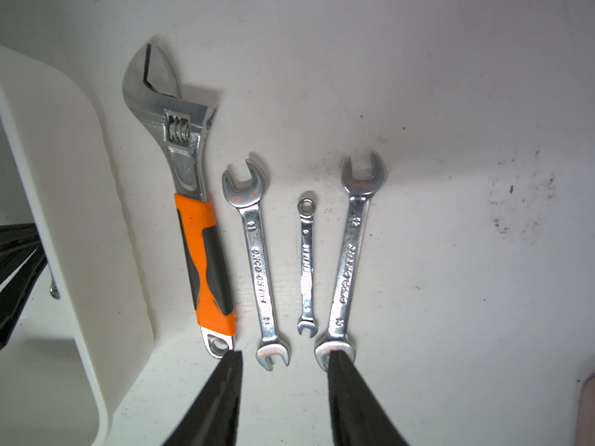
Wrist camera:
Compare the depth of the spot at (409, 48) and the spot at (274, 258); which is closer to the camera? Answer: The spot at (409, 48).
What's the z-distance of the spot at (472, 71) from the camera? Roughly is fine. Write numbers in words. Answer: Fourteen centimetres.
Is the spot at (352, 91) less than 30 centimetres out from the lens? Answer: Yes.
